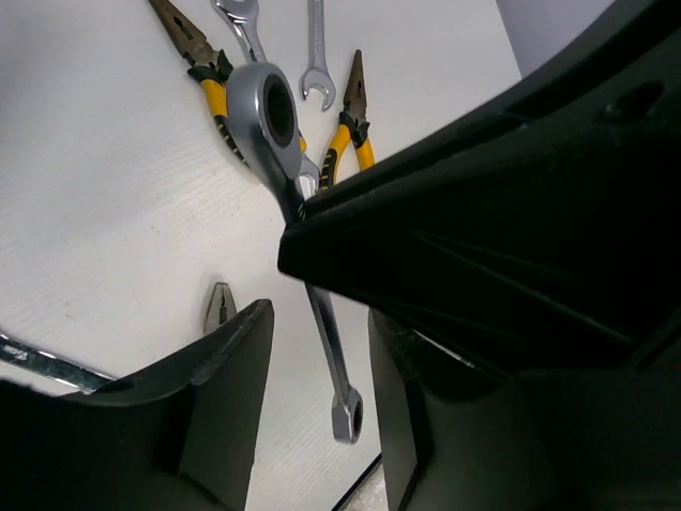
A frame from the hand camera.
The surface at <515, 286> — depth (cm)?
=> About 8.7 centimetres.
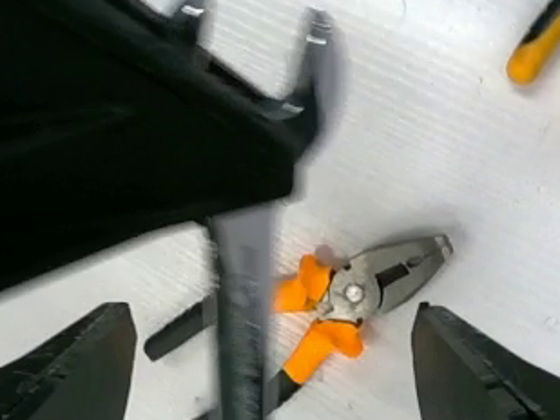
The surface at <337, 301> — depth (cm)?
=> About 27.8 centimetres.
